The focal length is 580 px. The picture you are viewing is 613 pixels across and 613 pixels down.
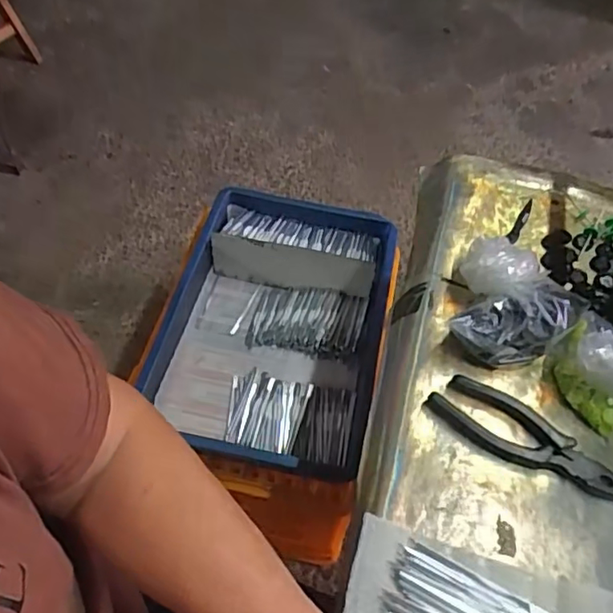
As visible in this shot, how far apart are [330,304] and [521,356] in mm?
393

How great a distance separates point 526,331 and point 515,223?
173mm

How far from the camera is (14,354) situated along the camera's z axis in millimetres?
263

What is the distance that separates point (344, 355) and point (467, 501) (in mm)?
379

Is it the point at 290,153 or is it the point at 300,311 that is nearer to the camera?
the point at 300,311

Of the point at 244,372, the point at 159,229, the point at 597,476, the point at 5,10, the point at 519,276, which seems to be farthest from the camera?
the point at 5,10

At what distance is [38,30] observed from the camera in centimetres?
174.2

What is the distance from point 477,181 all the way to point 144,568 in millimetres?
535

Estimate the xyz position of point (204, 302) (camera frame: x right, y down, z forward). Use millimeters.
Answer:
(-153, -5, 868)

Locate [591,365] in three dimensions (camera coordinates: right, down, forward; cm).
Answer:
(23.2, 4.8, 47.3)

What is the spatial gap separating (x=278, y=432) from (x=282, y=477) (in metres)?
0.059

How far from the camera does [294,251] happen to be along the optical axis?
844 mm

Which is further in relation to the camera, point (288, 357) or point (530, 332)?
point (288, 357)

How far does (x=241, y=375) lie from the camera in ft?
2.686

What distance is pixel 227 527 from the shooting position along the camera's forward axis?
0.306 m

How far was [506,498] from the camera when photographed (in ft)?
1.497

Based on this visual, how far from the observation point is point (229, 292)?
0.902 metres

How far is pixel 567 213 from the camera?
647 millimetres

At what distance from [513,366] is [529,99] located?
1482mm

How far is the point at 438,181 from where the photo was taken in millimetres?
686

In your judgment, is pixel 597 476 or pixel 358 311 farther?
pixel 358 311

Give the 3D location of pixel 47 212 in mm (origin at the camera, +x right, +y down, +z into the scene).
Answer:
(-599, -218, 1344)

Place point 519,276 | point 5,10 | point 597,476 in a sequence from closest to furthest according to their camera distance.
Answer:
1. point 597,476
2. point 519,276
3. point 5,10
